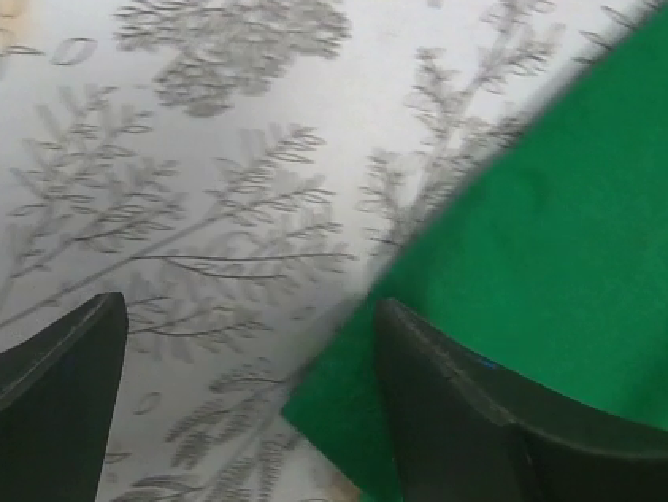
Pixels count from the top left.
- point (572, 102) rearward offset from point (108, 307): 2.5 centimetres
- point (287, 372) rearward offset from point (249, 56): 2.3 centimetres
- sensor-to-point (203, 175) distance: 14.7 centimetres
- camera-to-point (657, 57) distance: 16.0 centimetres
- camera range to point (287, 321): 16.2 centimetres
